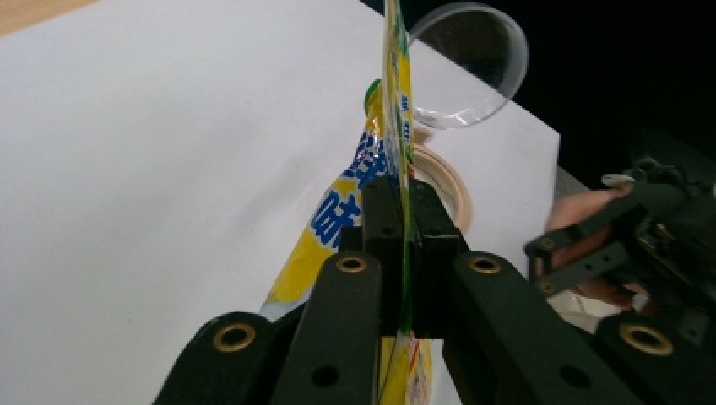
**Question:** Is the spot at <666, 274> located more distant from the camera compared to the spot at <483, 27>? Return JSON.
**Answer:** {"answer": false}

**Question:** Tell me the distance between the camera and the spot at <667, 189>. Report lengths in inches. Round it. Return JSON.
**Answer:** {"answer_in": 7}

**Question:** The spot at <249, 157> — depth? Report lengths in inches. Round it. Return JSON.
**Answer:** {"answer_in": 12}

